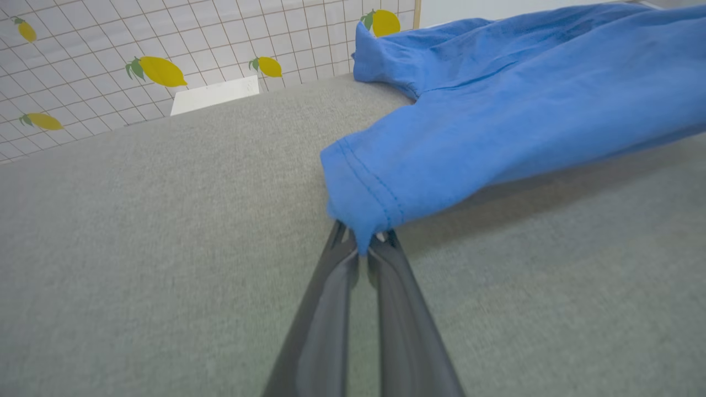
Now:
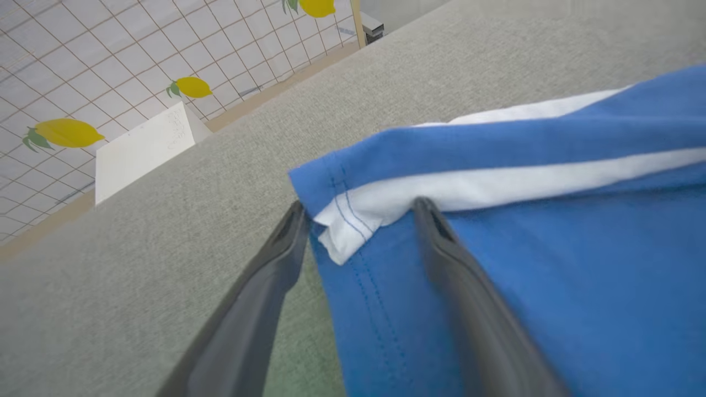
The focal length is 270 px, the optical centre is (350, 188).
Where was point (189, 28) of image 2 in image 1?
[284, 21]
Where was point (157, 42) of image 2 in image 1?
[257, 24]
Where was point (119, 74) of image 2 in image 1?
[220, 39]
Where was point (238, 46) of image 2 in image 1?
[315, 45]
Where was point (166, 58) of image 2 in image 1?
[259, 38]
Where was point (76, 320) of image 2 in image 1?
[222, 139]
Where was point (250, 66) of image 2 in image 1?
[318, 64]
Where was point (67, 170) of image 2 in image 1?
[146, 101]
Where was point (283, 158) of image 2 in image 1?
[361, 94]
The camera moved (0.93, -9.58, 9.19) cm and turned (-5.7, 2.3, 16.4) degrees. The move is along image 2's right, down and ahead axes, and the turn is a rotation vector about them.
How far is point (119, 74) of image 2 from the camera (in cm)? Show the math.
Match in image 1: (220, 39)
Lens distortion: too large to triangulate
Depth by eye ≈ 52.0 cm
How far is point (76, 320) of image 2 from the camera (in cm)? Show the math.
Match in image 1: (222, 139)
Lens distortion: too large to triangulate
Depth by eye ≈ 12.7 cm
